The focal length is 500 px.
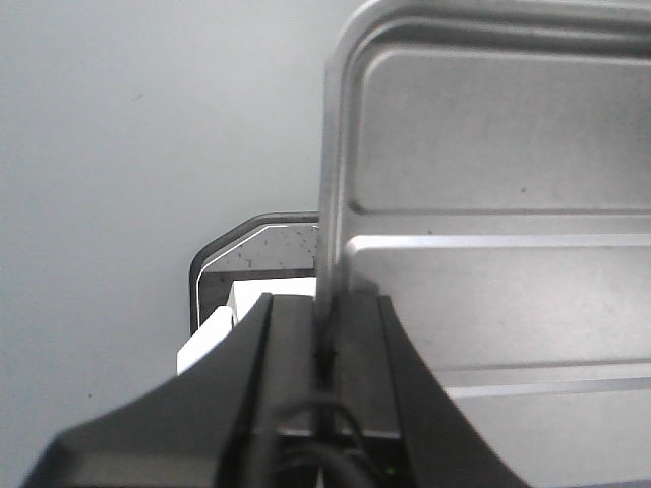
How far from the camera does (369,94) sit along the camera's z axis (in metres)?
0.120

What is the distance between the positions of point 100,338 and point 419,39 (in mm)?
971

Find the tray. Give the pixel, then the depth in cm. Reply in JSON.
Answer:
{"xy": [488, 154], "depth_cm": 12.4}

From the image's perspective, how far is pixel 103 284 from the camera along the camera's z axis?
36.69 inches

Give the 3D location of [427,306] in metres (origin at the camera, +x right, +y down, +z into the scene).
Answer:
(0.031, 0.022, 0.133)

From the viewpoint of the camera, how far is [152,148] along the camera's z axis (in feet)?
2.717

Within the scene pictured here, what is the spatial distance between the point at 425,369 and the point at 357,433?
20mm

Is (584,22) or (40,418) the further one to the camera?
(40,418)

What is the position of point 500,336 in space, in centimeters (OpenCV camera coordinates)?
(5.2, 3.2, 13.9)

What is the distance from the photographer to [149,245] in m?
0.937

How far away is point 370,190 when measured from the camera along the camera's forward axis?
12.4cm

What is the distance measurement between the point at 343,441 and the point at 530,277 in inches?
3.03

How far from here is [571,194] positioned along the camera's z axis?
13.0 cm

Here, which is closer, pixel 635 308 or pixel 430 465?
pixel 430 465

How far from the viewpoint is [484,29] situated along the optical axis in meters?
0.118

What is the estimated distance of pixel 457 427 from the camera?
0.246 ft

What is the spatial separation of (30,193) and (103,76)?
0.858 feet

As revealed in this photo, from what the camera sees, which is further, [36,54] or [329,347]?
[36,54]
